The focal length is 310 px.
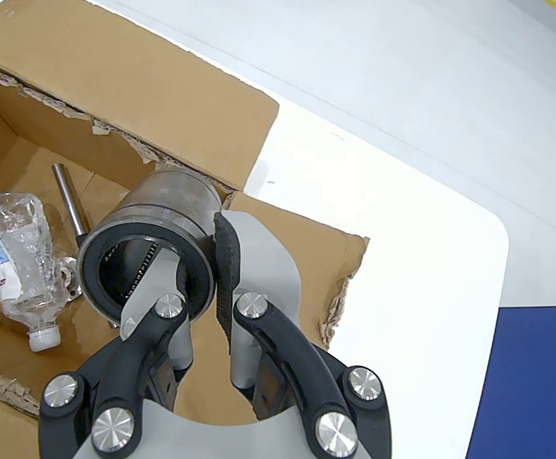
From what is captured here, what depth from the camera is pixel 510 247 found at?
4.851 ft

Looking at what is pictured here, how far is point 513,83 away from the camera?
1.75 metres

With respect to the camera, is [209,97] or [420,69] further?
[420,69]

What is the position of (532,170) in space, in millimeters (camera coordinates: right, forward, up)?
(1264, 1642, 290)

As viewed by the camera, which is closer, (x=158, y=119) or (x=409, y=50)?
(x=158, y=119)

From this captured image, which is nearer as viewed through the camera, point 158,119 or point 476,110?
point 158,119

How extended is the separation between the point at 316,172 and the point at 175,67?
26.8 cm

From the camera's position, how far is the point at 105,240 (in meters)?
0.10

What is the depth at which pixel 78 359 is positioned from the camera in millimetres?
327

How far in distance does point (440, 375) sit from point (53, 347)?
53.4 cm

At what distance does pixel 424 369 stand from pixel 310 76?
121.7cm

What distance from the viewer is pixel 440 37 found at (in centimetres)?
165.0

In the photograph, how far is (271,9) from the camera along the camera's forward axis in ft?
4.44

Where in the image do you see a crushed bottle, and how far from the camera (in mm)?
[15,252], 289 mm

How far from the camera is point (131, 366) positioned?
67mm

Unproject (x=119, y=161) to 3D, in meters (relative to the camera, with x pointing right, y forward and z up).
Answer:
(-0.180, 0.315, 0.072)

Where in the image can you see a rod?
[67,195]

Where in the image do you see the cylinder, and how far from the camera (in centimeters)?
(165, 215), 10.9 centimeters

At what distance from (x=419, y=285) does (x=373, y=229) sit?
11.2 centimetres

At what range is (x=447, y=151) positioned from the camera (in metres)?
1.48
